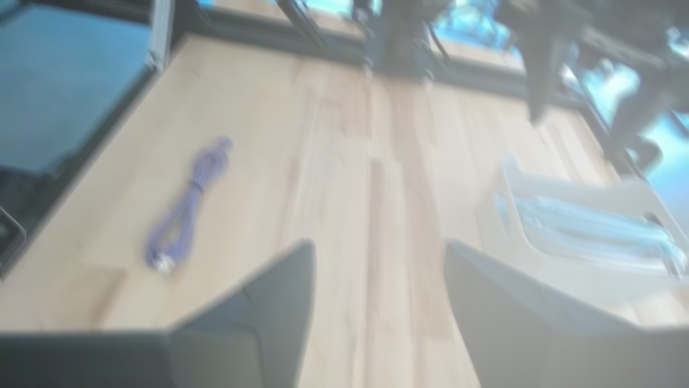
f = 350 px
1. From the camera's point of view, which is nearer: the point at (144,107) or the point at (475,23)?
point at (144,107)
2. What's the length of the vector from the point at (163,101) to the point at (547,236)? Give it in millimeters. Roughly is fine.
492
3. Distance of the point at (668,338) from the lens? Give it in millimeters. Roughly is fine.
39
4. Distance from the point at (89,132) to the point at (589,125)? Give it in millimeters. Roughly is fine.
777
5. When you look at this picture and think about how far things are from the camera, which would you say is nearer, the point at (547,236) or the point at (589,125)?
point at (547,236)
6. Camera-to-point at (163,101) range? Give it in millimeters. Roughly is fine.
465
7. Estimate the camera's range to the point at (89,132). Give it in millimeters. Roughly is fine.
406
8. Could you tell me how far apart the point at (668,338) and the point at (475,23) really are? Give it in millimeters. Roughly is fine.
3436
